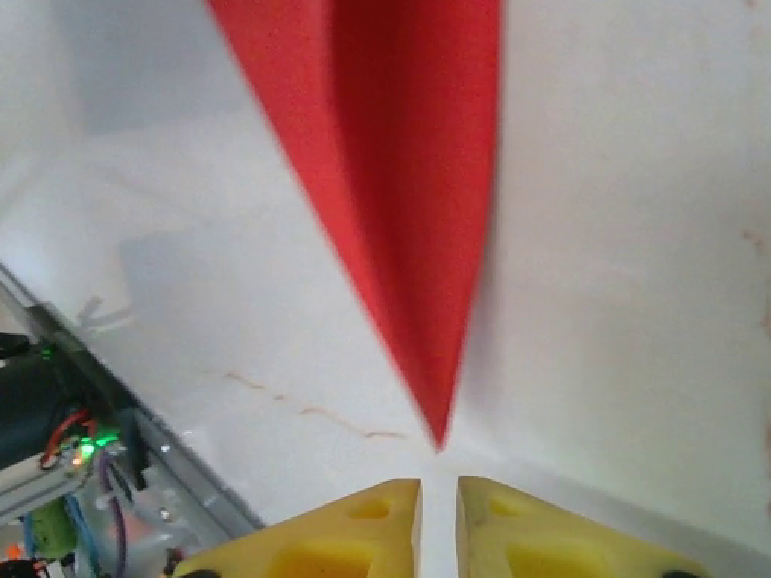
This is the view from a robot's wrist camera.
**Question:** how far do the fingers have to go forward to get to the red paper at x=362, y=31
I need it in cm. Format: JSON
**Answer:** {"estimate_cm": 3.6}

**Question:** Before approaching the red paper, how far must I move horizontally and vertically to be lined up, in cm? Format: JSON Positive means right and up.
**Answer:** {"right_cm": -1.3, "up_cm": 6.7}

